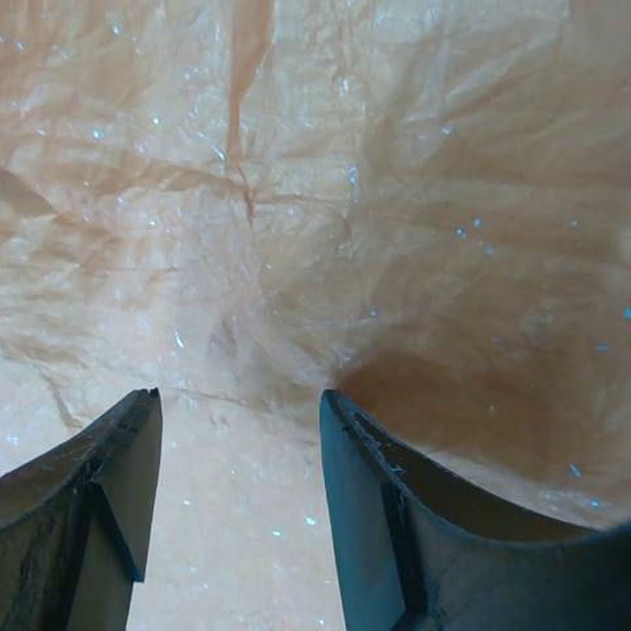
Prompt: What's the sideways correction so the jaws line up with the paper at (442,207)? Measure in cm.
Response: 4.3 to the right

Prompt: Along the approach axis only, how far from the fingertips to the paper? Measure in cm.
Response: 1.1

